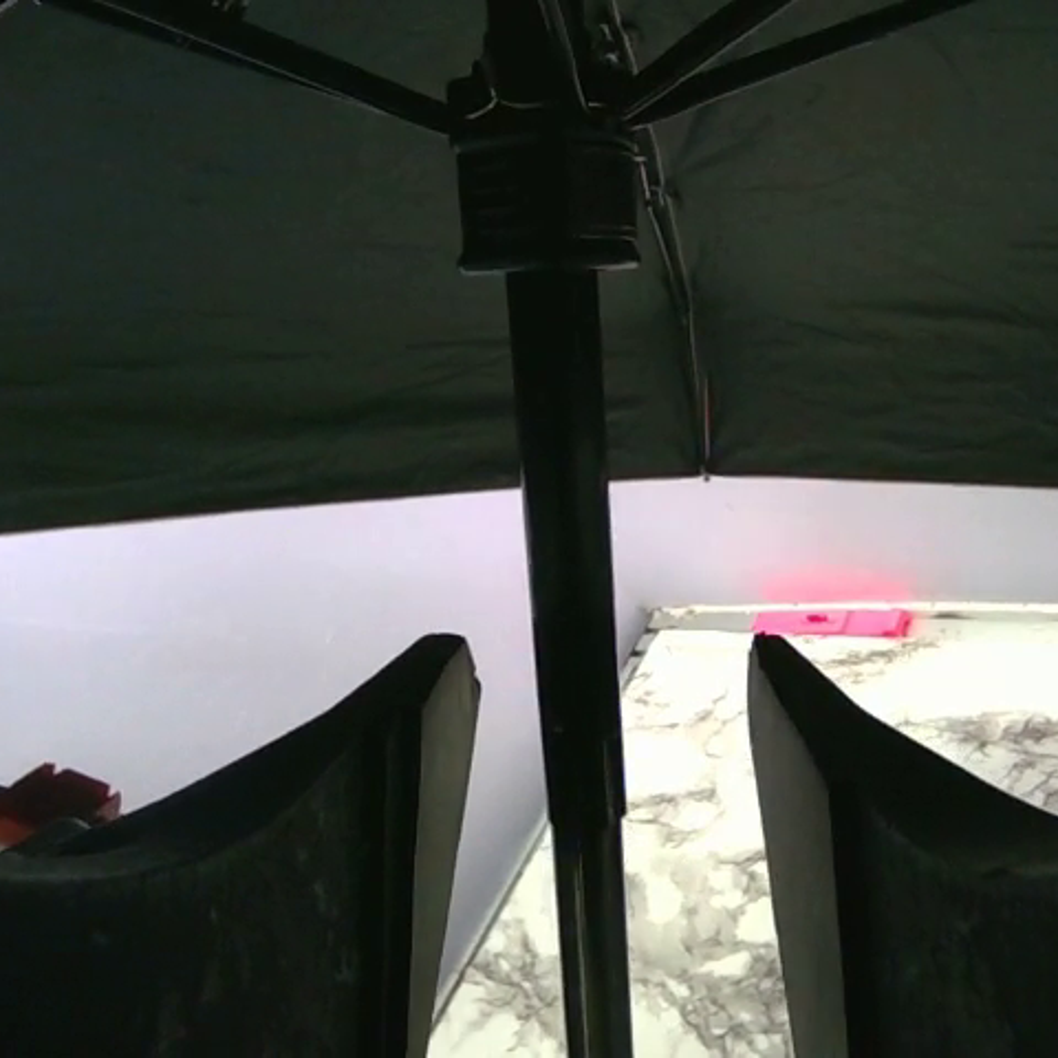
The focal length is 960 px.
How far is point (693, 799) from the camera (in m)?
0.791
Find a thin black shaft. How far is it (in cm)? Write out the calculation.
Pixel: (554, 309)
Opposite edges: (537, 666), (616, 662)
Span in pixels = √((616 − 537)² + (666 − 662)²) = 79 px
Physical span ≈ 1.0 cm
Depth = focal length × physical span ÷ span in pixels = 960 × 1.0 ÷ 79 = 12.2 cm
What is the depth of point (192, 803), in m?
0.084
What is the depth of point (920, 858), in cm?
6.3
